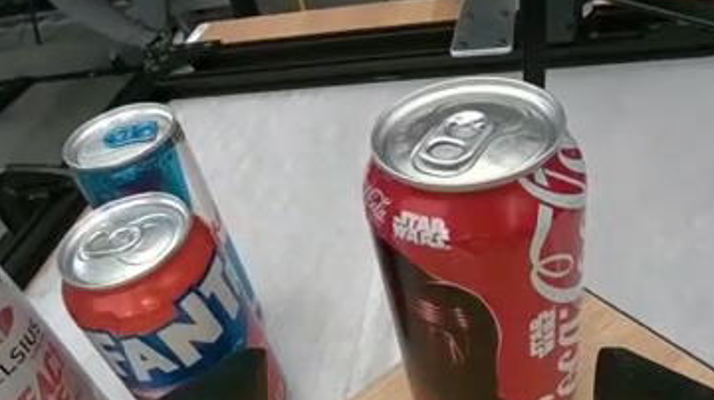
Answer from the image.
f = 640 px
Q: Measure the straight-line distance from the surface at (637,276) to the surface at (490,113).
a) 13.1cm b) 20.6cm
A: b
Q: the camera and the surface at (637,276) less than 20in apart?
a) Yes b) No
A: a
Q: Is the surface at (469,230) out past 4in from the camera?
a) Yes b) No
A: a
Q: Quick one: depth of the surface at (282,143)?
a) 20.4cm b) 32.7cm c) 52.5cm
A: c
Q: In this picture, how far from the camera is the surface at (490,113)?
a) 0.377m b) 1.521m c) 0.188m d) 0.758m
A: c
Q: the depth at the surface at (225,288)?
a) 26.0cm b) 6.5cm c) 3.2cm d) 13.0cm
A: a
